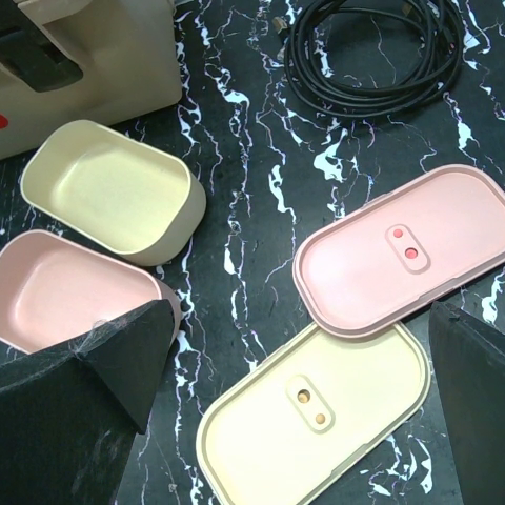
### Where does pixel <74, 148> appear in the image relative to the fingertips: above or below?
above

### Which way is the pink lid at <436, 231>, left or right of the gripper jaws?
right

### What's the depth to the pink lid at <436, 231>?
0.38 metres

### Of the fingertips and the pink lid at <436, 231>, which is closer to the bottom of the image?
the fingertips

